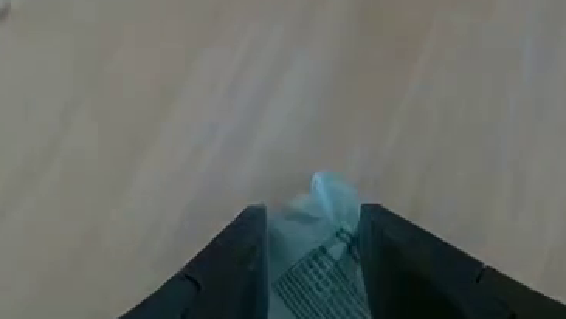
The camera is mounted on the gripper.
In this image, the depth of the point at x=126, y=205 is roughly 11 cm.
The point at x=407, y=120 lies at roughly 12 cm from the camera.
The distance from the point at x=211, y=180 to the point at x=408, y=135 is 5 cm.
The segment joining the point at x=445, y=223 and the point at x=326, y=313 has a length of 3 cm.
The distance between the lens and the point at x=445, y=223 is 11 cm.
